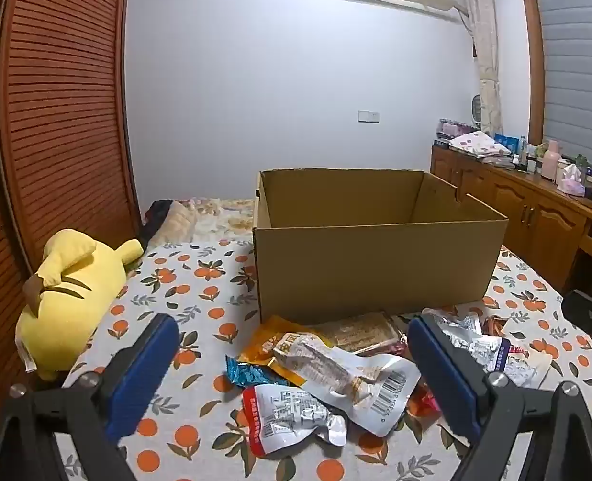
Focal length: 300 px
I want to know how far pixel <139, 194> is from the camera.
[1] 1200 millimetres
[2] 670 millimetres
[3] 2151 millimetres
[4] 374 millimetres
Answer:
[3]
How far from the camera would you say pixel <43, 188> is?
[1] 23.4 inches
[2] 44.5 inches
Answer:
[1]
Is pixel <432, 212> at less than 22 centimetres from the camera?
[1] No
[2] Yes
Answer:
[1]
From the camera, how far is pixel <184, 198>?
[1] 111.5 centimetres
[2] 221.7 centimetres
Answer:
[2]
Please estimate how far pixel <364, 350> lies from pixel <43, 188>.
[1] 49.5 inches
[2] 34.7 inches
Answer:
[2]
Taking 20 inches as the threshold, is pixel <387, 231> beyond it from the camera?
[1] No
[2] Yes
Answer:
[1]
